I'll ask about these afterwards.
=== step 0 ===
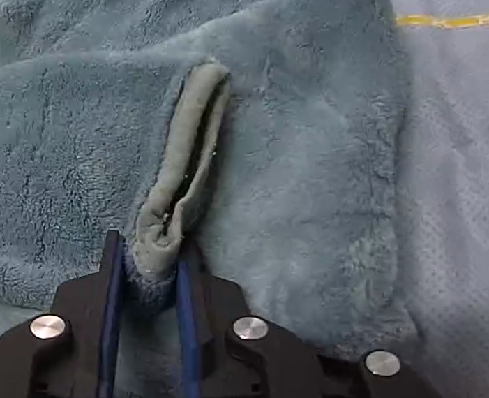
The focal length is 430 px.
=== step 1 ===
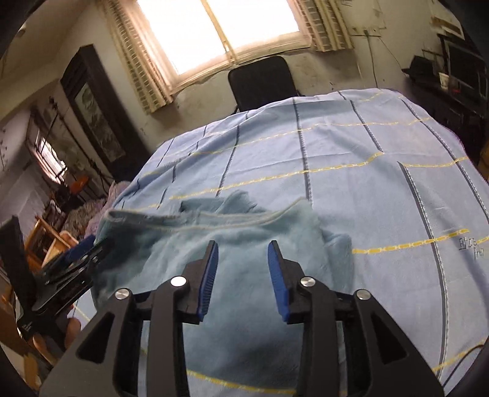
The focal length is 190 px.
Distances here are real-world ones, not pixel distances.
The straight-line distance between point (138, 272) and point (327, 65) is 1431 millimeters.
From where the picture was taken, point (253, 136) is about 473 millimeters away.
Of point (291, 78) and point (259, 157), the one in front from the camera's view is point (259, 157).
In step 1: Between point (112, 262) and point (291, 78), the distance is 1333 millimeters.
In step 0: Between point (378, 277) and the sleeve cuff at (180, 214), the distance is 54 millimeters.
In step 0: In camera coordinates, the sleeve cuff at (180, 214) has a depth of 114 millimeters.
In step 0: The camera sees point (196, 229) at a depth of 120 millimeters.
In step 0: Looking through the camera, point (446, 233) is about 121 millimeters away.
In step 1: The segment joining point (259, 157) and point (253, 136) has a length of 113 millimeters.
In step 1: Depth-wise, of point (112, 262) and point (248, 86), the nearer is point (112, 262).
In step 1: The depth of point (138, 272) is 235 millimeters.
